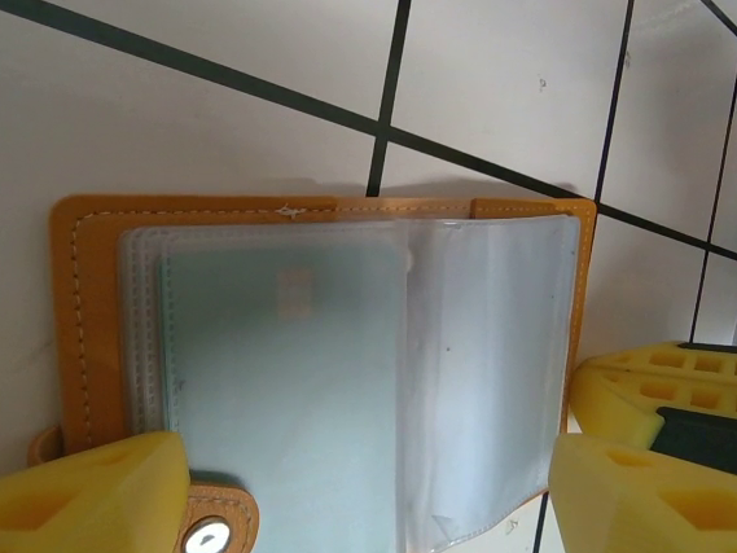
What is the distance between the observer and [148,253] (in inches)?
3.70

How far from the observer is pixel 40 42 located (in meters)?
0.086

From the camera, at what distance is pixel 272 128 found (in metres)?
0.112

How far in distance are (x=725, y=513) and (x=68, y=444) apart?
0.106 m

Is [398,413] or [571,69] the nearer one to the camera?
[398,413]

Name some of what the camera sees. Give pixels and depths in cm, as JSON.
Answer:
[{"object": "pocketed teal card", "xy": [286, 396], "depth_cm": 11.3}]

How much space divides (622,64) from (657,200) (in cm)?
6.0

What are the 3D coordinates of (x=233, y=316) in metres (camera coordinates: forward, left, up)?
(0.104, 0.027, -0.008)

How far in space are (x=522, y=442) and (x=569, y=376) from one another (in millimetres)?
32

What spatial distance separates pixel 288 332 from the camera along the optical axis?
11.1cm

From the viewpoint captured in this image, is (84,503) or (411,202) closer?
(84,503)

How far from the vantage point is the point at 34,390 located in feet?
0.301

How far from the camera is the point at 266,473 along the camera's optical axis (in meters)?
0.112

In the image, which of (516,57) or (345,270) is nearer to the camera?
(345,270)

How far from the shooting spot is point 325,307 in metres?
0.116

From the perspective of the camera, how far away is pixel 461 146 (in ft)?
0.476

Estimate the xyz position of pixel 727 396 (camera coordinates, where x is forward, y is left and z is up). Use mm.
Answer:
(153, -107, -36)

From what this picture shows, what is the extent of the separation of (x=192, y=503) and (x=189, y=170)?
0.066 metres
